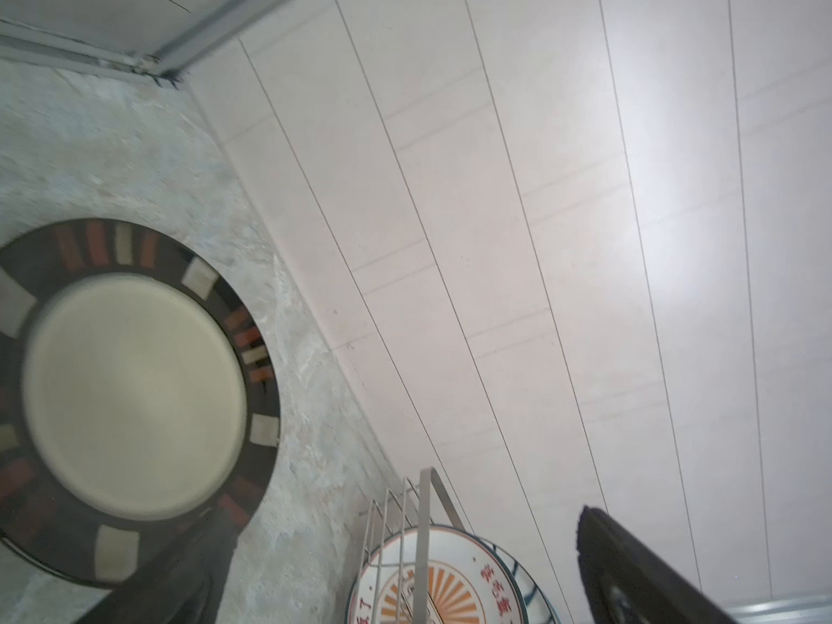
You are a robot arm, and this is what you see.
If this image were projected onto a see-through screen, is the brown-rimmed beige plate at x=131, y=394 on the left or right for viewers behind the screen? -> right
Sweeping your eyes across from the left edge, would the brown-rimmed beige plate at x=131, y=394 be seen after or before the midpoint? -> before
